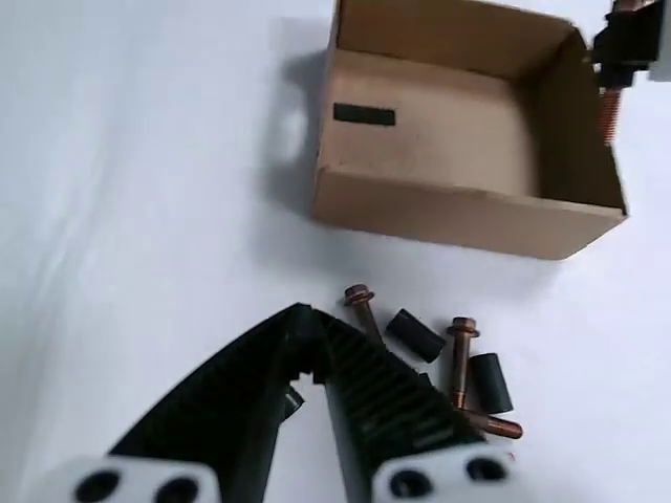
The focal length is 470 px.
What's the distance to the surface at (4, 420) from the camera position? Reply in plain English.
=> About 240 mm.
From where this photo was taken, how far away is the surface at (563, 379)? Reply in plain English.
=> Around 296 mm.
What is the distance between the camera and the surface at (441, 158)? Reply in plain English.
=> Looks like 368 mm.
For this image, determine the depth of the surface at (58, 215). Reply in plain English.
=> Roughly 300 mm from the viewpoint.
Out of the surface at (468, 26) and the surface at (114, 197), which one is the farther away? Reply in plain English.
=> I think the surface at (468, 26).
